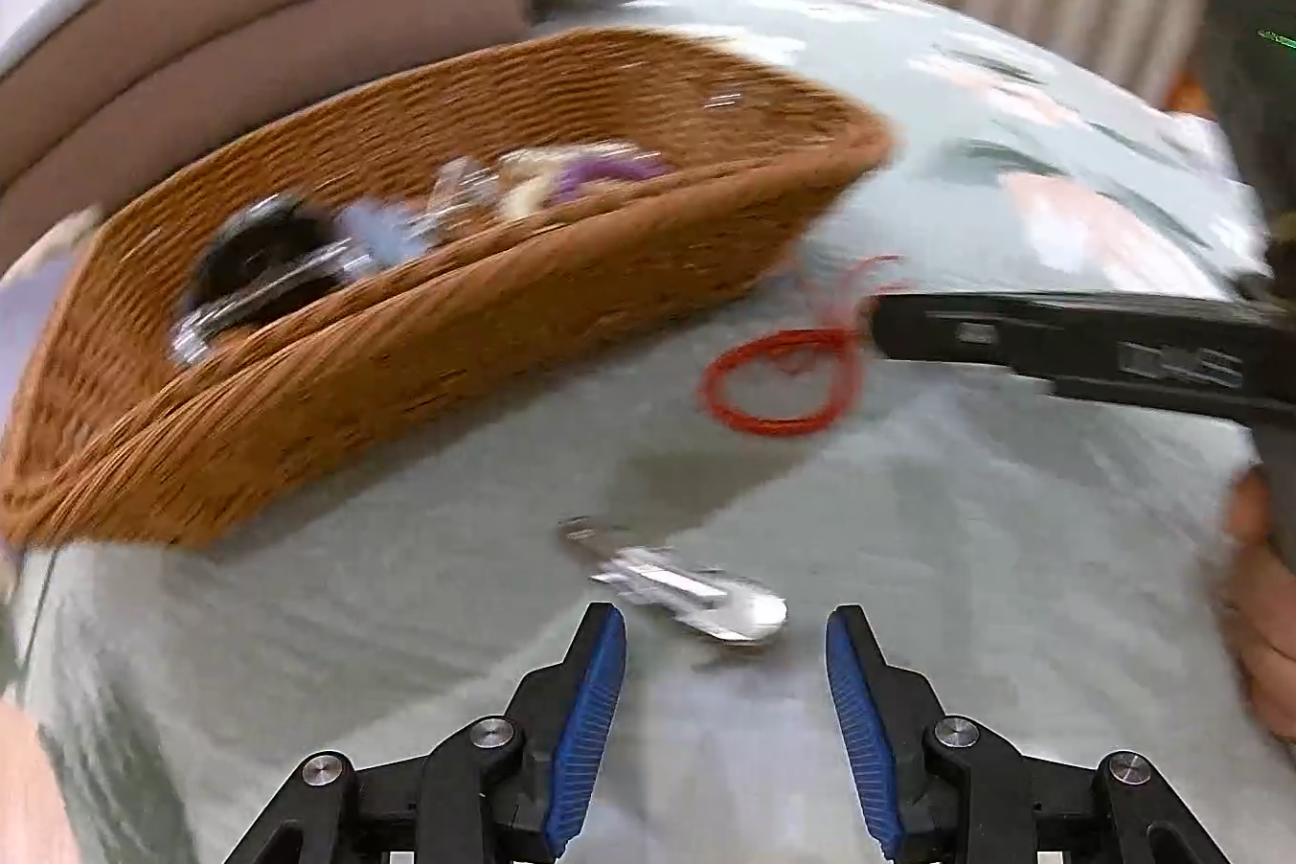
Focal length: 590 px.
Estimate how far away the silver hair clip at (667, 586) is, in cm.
13.8
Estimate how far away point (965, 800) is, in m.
0.064
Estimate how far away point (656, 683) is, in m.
0.122
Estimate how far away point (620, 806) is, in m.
0.104
